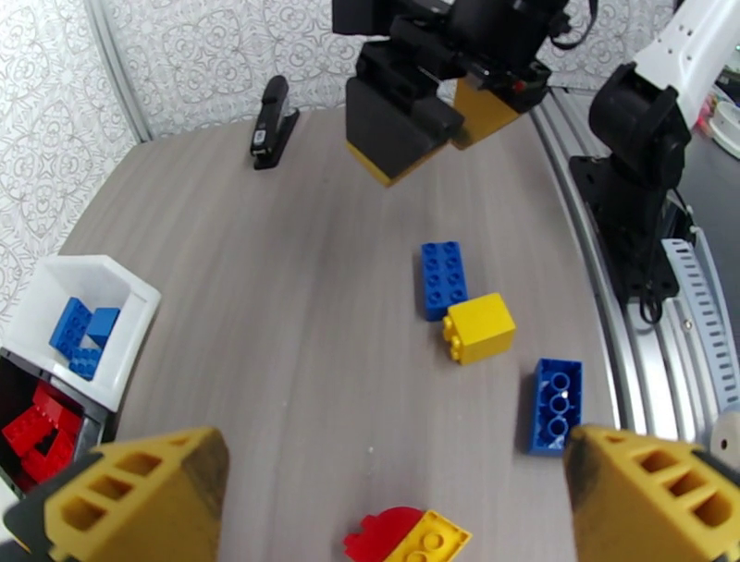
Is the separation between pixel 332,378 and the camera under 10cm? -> nope
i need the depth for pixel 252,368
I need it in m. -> 0.279
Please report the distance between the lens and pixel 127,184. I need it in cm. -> 49.8
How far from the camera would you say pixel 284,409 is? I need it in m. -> 0.256
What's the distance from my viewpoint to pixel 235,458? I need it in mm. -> 232
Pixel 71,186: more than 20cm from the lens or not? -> yep
